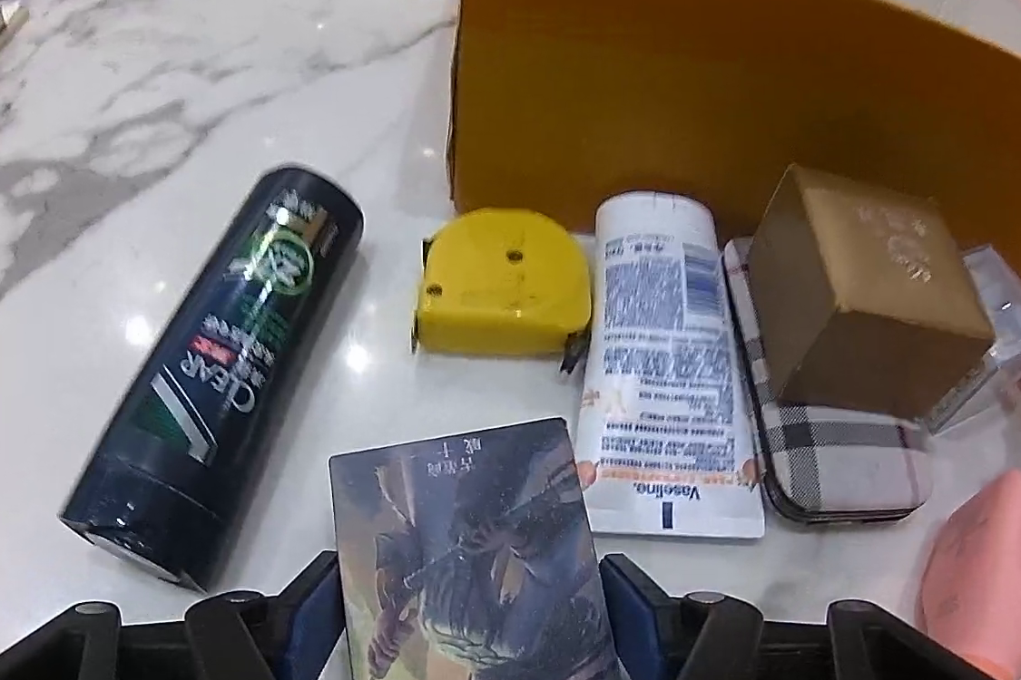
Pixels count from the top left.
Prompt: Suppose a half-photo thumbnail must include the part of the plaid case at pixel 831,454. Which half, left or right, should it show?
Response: right

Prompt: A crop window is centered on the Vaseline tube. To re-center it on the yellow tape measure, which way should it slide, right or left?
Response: left

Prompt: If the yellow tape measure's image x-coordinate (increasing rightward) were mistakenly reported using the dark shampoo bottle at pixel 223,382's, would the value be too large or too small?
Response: too small

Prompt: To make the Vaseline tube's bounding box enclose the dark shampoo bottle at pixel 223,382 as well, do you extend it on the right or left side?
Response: left

